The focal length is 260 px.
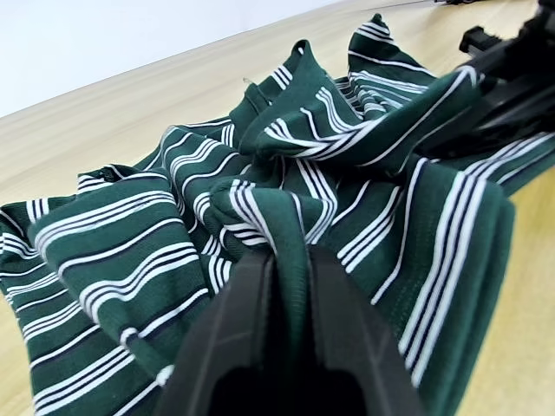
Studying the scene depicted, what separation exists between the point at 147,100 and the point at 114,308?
39.6 centimetres

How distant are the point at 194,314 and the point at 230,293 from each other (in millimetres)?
44

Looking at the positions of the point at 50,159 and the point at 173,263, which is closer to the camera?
the point at 173,263

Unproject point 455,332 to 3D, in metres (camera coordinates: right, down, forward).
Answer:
(0.061, 0.038, 0.092)

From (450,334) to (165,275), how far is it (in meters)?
0.11

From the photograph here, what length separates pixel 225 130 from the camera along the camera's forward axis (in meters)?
0.24

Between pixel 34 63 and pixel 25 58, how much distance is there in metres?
0.01

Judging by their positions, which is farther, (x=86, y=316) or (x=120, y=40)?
(x=120, y=40)

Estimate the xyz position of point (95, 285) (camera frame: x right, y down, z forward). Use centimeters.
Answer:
(-7.5, 2.4, 10.6)

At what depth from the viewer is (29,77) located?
0.50 m

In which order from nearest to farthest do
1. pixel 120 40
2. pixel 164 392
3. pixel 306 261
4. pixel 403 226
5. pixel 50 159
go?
pixel 164 392 < pixel 306 261 < pixel 403 226 < pixel 50 159 < pixel 120 40

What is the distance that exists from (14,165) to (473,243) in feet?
1.42

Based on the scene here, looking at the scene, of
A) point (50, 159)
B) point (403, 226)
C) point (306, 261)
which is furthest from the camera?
point (50, 159)

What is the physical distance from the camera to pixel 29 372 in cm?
11.0

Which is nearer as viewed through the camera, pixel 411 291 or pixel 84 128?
pixel 411 291

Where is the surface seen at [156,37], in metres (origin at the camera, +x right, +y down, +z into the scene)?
(-0.299, -0.446, 0.623)

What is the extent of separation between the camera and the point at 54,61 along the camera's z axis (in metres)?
0.51

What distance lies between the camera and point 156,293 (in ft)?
0.34

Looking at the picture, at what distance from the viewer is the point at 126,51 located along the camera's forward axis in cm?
59.6

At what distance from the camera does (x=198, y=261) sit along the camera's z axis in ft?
0.38

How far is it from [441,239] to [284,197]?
0.06 metres

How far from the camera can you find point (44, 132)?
14.56 inches

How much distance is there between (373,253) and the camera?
10.9cm
